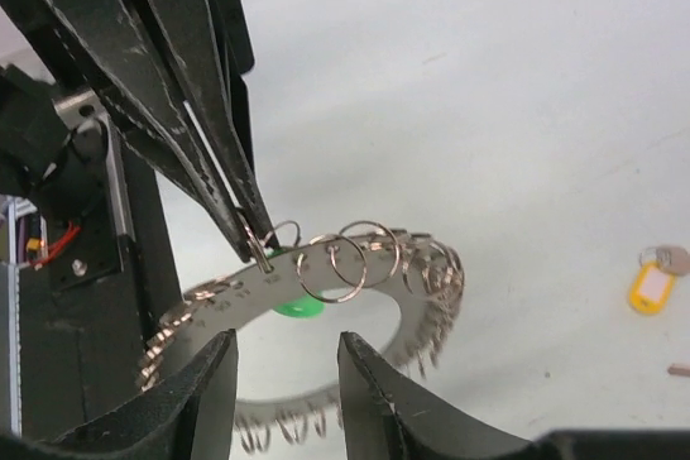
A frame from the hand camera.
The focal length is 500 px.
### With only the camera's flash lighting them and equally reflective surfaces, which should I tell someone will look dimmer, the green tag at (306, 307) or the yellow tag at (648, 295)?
The yellow tag

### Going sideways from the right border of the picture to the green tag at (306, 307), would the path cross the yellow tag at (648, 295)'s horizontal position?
Yes

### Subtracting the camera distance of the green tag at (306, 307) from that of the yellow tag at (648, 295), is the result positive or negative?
Positive

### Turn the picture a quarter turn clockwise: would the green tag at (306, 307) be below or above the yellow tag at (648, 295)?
Above

